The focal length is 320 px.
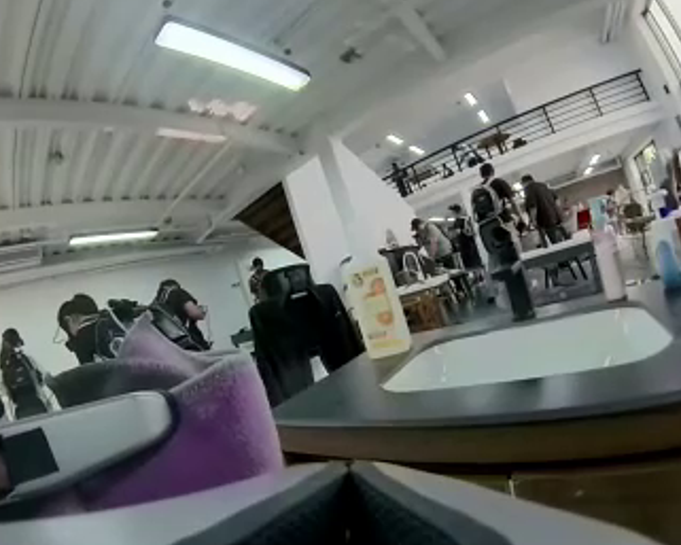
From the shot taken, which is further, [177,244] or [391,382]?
[177,244]

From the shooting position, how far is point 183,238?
477.8 centimetres

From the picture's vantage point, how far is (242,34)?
2.071 metres

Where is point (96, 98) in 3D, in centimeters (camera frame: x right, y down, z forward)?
(-188.0, -138.7, 203.0)

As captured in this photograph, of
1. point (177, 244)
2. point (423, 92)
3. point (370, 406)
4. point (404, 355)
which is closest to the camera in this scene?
point (370, 406)

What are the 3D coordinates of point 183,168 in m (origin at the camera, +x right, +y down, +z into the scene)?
(-1.878, -1.273, 3.616)

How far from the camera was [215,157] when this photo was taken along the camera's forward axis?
333.0 cm

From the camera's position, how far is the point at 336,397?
0.527 metres

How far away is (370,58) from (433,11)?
0.719m

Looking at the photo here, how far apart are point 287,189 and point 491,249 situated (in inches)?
153.56

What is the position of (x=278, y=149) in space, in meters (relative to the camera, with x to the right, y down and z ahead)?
(-0.703, -1.418, 3.588)

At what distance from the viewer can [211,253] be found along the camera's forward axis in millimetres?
4964

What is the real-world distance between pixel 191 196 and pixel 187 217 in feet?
1.028

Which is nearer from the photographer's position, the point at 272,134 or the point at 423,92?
the point at 423,92

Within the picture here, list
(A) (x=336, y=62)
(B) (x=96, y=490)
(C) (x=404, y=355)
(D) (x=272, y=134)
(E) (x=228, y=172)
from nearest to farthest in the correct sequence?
(B) (x=96, y=490) < (C) (x=404, y=355) < (A) (x=336, y=62) < (D) (x=272, y=134) < (E) (x=228, y=172)

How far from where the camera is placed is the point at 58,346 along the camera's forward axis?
10.845 ft

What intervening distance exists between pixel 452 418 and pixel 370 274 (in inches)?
16.49

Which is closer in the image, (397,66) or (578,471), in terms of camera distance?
(578,471)

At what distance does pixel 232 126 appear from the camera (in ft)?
10.140

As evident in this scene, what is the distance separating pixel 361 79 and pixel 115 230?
347.6cm

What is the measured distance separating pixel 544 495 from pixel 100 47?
9.385 ft

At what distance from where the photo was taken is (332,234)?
424.1 centimetres

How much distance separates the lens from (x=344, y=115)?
3.389 m
